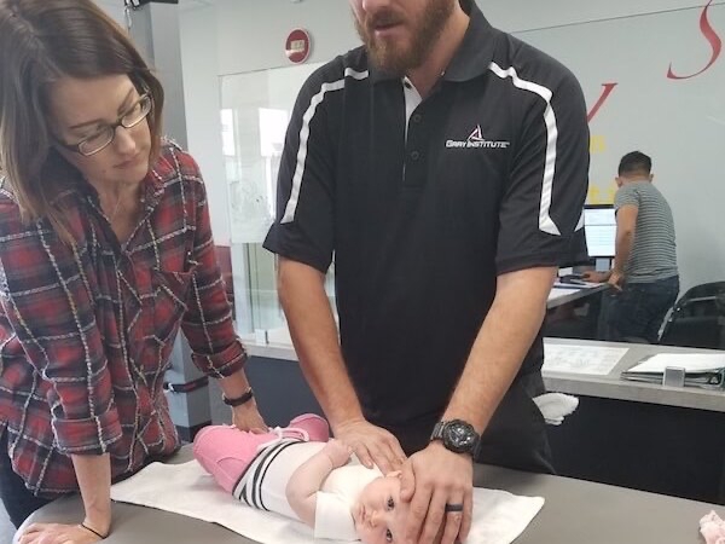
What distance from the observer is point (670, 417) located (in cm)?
209

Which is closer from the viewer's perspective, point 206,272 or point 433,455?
point 433,455

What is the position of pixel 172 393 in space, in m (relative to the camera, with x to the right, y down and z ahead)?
(-0.54, 0.35, 2.01)

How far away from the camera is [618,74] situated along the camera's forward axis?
14.0 feet

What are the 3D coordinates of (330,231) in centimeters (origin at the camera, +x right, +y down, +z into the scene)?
(-6, -8, 132)

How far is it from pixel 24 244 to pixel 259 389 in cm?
190

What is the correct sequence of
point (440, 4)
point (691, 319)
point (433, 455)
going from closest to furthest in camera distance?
point (433, 455)
point (440, 4)
point (691, 319)

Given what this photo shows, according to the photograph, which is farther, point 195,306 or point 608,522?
point 195,306

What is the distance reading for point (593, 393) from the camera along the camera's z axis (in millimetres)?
2131

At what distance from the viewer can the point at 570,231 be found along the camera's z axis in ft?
3.77

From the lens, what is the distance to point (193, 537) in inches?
40.7

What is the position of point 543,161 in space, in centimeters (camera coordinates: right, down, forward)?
(30, -18, 117)

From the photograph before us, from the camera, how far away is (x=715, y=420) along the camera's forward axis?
2.03 m

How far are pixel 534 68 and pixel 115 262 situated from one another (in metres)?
0.77

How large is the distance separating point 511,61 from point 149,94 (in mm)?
614

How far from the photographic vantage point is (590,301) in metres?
4.17

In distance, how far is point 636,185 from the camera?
395 centimetres

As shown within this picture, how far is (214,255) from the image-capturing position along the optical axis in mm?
1289

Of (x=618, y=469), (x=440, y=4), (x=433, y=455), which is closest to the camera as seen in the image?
(x=433, y=455)

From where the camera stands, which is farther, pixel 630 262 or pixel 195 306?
pixel 630 262

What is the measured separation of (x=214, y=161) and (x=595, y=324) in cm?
374

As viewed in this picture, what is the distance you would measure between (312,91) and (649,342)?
3.15m

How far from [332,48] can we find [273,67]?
0.56m
